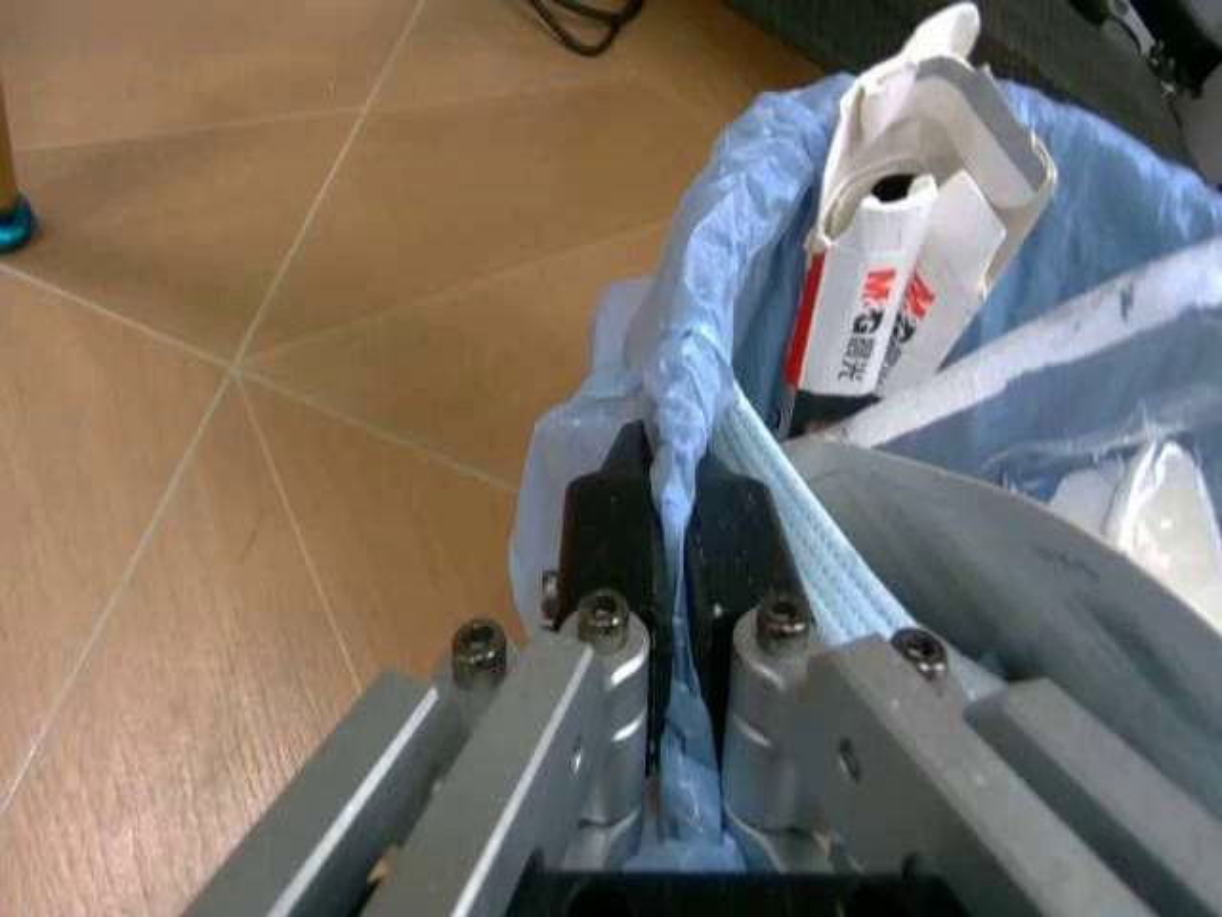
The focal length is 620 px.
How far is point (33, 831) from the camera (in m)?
0.255
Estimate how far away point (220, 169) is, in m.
0.405
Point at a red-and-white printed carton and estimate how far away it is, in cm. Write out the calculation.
Pixel: (898, 247)
Opposite edges: (820, 189), (1024, 239)
Size in pixels = sqrt((1024 - 820)**2 + (239 - 189)**2) = 210 px
Real size ~ 4.5 cm
Depth = focal length * real size / size in pixels = 620 * 4.5 / 210 = 13.3 cm
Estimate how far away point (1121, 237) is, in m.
0.150
